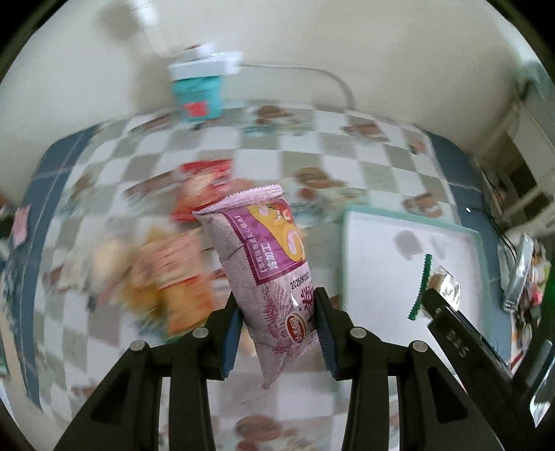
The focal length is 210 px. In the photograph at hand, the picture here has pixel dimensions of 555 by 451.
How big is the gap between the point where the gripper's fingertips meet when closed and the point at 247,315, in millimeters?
38

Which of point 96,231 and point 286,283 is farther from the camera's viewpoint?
point 96,231

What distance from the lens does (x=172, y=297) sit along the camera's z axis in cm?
16.0

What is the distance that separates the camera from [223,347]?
0.233 ft

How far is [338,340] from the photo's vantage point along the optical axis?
7.4 centimetres

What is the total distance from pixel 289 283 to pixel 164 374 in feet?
0.22

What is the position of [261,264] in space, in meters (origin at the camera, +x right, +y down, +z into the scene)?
(-0.007, 0.011, 0.090)

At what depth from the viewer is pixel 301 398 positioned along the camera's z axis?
188mm

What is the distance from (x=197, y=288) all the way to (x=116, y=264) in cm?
12.2

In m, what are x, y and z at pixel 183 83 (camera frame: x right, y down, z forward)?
(-0.155, -0.257, 0.259)

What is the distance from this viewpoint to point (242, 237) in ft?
0.29

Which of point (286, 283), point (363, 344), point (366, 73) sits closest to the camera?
point (363, 344)

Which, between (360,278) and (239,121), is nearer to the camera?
(360,278)

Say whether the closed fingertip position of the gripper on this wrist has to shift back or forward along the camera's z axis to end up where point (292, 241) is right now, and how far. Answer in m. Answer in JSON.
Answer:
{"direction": "back", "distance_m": 0.030}

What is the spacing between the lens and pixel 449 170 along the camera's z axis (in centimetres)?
35.0

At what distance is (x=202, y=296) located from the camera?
0.17m

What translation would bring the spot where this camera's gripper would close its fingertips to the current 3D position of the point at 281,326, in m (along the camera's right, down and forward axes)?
(0.003, 0.006, -0.037)

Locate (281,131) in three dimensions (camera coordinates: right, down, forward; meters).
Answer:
(0.008, -0.182, 0.333)

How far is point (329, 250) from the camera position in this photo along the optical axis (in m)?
0.26

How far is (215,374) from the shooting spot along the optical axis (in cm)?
6.3

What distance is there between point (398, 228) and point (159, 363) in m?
0.31

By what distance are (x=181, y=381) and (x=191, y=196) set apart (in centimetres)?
21.7

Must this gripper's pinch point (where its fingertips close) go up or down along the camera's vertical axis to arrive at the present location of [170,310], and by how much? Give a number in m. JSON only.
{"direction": "down", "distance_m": 0.027}

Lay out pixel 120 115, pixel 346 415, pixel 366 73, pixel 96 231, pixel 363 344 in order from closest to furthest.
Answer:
pixel 363 344
pixel 346 415
pixel 96 231
pixel 366 73
pixel 120 115

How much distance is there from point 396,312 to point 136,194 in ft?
1.32

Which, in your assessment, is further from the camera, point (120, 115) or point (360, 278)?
point (120, 115)

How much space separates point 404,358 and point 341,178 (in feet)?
0.92
